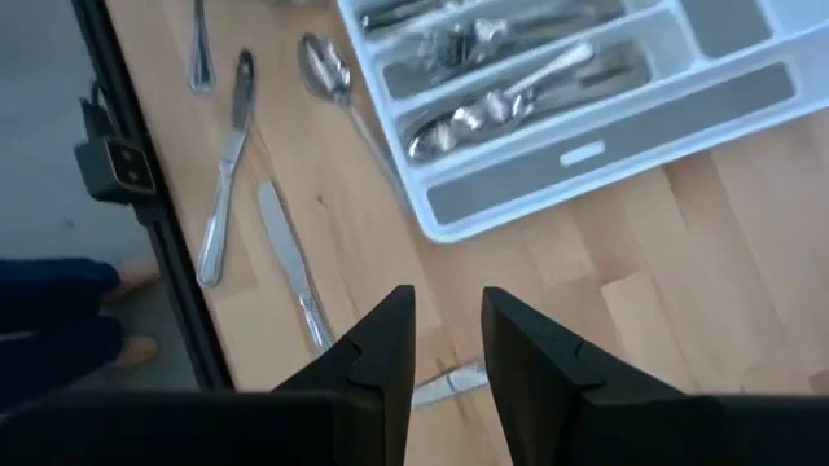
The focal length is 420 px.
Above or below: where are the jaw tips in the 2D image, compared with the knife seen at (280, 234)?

below

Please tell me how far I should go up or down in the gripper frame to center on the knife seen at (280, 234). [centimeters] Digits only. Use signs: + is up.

-7.6

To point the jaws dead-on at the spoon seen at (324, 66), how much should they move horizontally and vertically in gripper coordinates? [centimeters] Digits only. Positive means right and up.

-9.0, 6.3

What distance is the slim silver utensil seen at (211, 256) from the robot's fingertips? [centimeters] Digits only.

32.2

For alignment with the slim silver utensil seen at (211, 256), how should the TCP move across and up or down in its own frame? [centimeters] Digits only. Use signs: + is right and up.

-18.9, -9.4

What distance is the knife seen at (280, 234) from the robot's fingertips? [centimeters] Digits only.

29.2

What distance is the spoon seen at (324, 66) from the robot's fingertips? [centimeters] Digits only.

31.8

